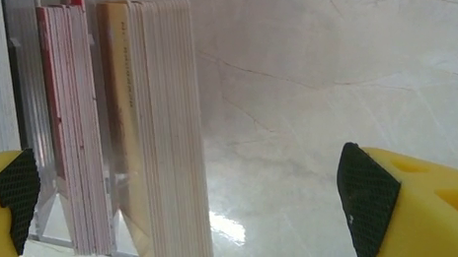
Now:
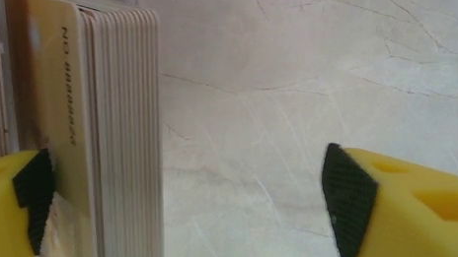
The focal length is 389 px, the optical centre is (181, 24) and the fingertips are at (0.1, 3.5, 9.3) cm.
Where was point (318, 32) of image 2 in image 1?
[397, 27]
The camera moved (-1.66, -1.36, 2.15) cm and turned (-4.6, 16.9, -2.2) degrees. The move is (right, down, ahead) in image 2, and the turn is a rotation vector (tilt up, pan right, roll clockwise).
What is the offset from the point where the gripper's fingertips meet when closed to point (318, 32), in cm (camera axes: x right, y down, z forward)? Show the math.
Same point in image 1: (397, 27)
Lens distortion: small
Corrected for the turn = (397, 27) rotated by (4.6, -16.9, 2.2) degrees = (265, 2)
Shift in x = 265 - 318 = -53 px
Pixels from centre = 265 - 181 = 84 px
Depth = (focal length * move right - pixels from centre * move ahead) / shift = (389 * (-1.66) - 84 * 2.15) / (-53) = (-645.74 - 180.6) / (-53) = -826.34 / (-53) = 15.6 cm
Right of the camera = (x - centre x) * depth / focal length = (318 - 181) * 15.6 / 389 = 5.5 cm
Down from the camera = (y - centre y) * depth / focal length = (32 - 24) * 15.6 / 389 = 0.3 cm
From the fingertips = (right, down, depth) - fingertips = (5.5, 0.3, 15.6) - (0.1, 3.5, 9.3) = (5.4, -3.2, 6.3) cm
Between the fingers? no
